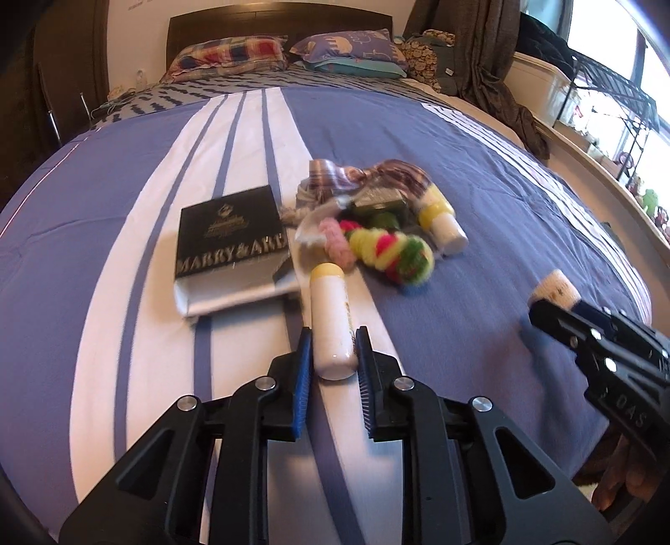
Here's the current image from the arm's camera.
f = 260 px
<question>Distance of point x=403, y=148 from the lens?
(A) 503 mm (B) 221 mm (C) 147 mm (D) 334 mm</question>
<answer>D</answer>
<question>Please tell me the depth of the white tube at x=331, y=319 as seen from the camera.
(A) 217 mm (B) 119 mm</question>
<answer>B</answer>
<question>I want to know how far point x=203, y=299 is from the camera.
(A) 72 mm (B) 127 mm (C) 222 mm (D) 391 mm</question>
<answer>B</answer>
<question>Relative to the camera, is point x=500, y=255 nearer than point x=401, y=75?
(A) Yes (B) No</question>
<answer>A</answer>
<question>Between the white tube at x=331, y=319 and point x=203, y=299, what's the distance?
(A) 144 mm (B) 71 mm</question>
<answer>B</answer>
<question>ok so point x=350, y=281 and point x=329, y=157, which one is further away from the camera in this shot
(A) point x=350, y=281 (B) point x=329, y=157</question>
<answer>B</answer>
